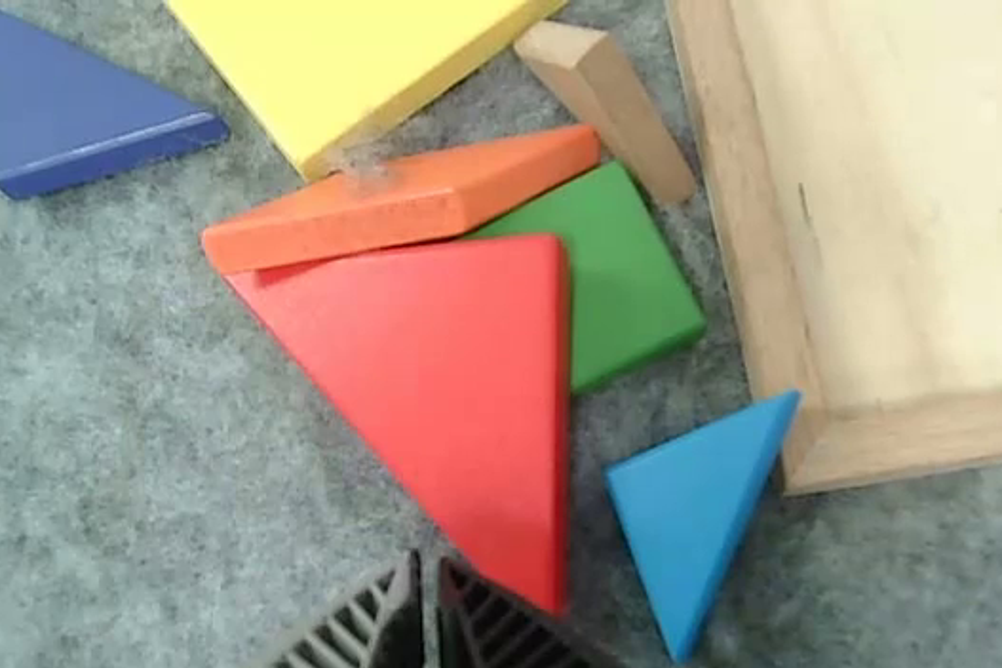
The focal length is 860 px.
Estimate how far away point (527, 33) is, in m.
0.167
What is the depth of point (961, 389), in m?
0.147
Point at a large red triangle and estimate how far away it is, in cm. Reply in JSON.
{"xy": [443, 391], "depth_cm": 14.5}
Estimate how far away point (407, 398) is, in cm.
14.7
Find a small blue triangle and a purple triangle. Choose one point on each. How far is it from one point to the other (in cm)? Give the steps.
Small blue triangle: at (700, 516), depth ≈ 13.7 cm
Purple triangle: at (75, 105), depth ≈ 16.8 cm
Offset in the image plane ≈ 13.9 cm
Depth offset = 16.8 − 13.7 = 3.1 cm
Total distance = √(offset in the image plane² + depth offset²) = √(13.9² + 3.1²) = 14.2 cm
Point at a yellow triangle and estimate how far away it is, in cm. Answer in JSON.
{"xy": [348, 58], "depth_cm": 16.9}
